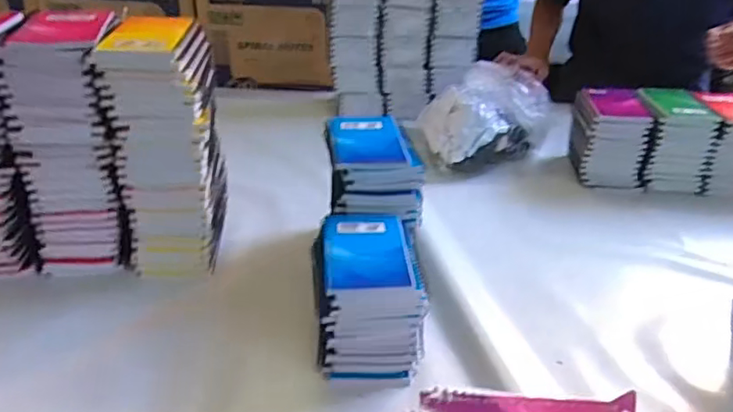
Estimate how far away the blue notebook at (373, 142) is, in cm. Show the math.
Edges: (326, 142), (405, 141)
Actual size ≈ 9.2 cm
Apparent size = √((405 - 326)² + (142 - 141)²) = 79 px
Focal length ≈ 570 px
Depth = focal length × actual size / apparent size = 570 × 9.2 / 79 = 66.4 cm
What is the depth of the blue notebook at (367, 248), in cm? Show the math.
Edges: (322, 252), (407, 252)
Actual size ≈ 8.5 cm
Apparent size = 407 - 322 = 85 px
Depth = focal length × actual size / apparent size = 570 × 8.5 / 85 = 57.0 cm
